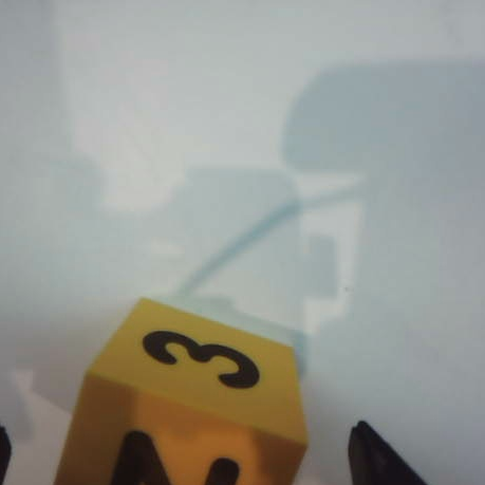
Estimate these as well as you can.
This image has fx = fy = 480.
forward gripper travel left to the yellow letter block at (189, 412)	0.6 cm
